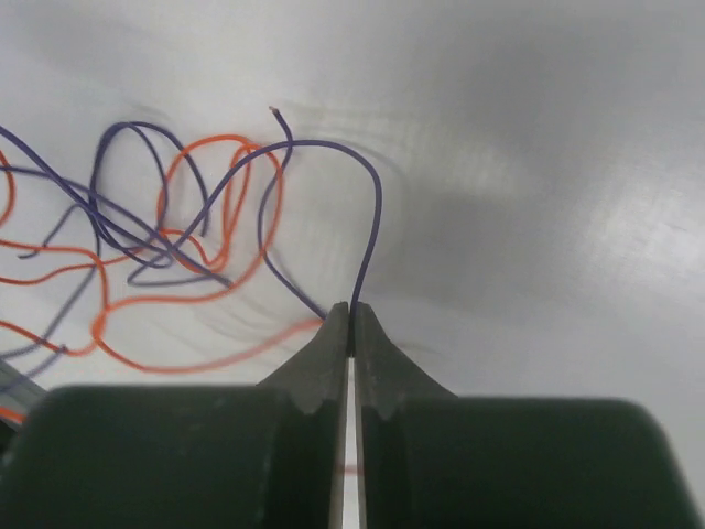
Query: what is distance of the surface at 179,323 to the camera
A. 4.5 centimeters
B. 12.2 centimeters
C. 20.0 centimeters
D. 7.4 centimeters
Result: C
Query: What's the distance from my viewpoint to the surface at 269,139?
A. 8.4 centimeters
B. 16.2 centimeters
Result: B
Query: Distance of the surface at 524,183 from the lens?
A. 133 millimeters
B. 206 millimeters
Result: A
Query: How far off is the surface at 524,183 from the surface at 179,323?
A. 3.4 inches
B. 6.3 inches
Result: B
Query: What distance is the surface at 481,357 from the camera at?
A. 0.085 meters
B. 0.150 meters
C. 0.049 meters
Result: B
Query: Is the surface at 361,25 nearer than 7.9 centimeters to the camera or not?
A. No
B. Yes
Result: A
